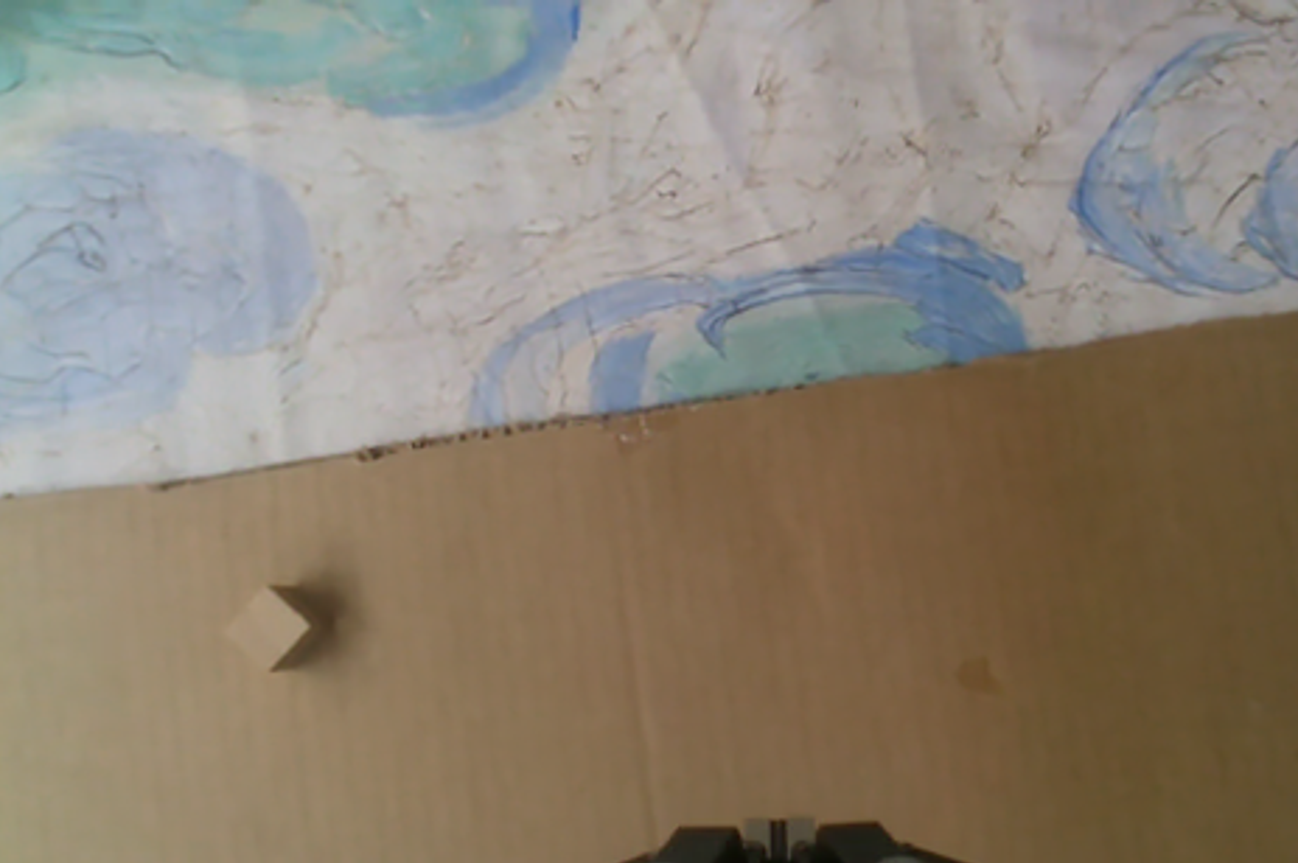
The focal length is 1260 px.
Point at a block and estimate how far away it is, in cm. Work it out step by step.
Pixel: (276, 629)
Edge pixels: (250, 598), (306, 653)
Size in pixels = √((306 - 250)² + (653 - 598)²) = 78 px
Physical size ≈ 2.4 cm
Distance = focal length · physical size / size in pixels = 1260 · 2.4 / 78 = 38.8 cm
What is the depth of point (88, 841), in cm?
41.7
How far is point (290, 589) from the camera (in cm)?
41.4
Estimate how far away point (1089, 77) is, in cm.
43.3
